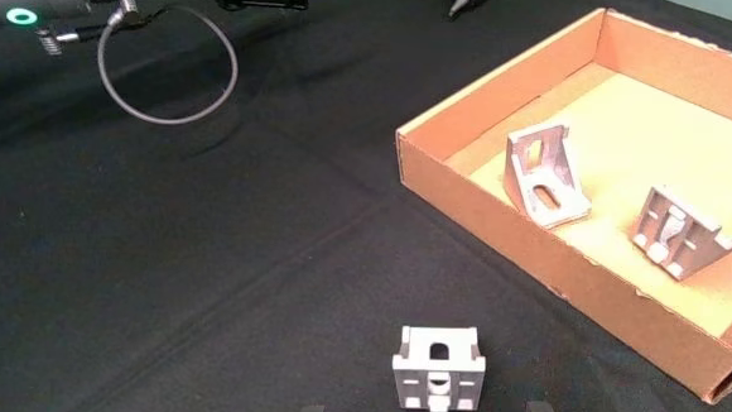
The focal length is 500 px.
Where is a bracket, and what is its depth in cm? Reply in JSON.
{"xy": [680, 239], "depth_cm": 23.5}
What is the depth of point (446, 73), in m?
0.390
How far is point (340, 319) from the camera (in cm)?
25.2
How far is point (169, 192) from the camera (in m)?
0.322
